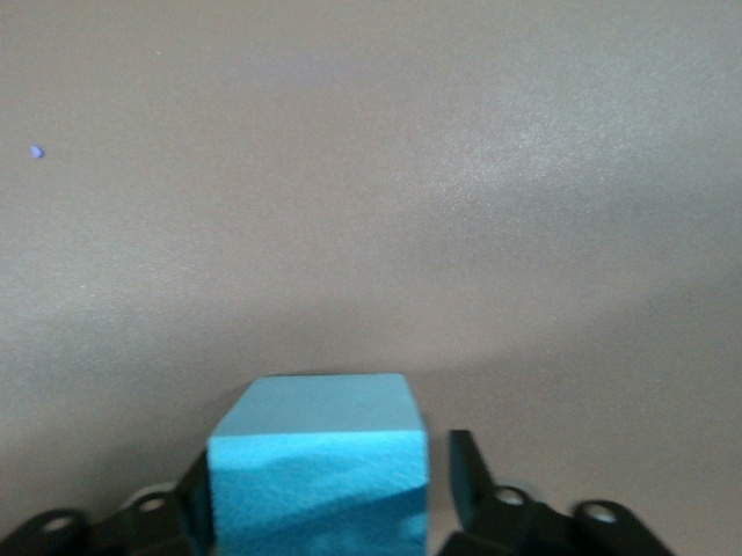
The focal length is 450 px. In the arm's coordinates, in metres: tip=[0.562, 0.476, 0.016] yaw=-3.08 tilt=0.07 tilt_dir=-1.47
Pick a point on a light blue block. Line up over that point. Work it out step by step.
Light blue block: pixel (318, 458)
Spot straight below the gripper: (344, 442)
Gap right in the picture ≈ -0.004 m
Gap up in the picture ≈ 0.013 m, after correcting for the viewing angle (in raw pixels, the point is below the landing spot)
Picture right, in the arm's axes = (cos(yaw), sin(yaw)) = (cos(-3.08), sin(-3.08)) = (-0.998, -0.062)
Picture up, in the arm's axes = (-sin(yaw), cos(yaw)) = (0.062, -0.998)
Move = gap right × picture right + gap up × picture up = -0.004 × (-0.998, -0.062) + 0.013 × (0.062, -0.998) = (0.005, -0.013) m
Target = tip + move = (0.562, 0.476) + (0.005, -0.013) = (0.567, 0.463) m
Length of the move = √(0.005² + (-0.013)²) = 0.014 m
Lined up before moving (within 0.02 m)? 0.014 < 0.02, so yes
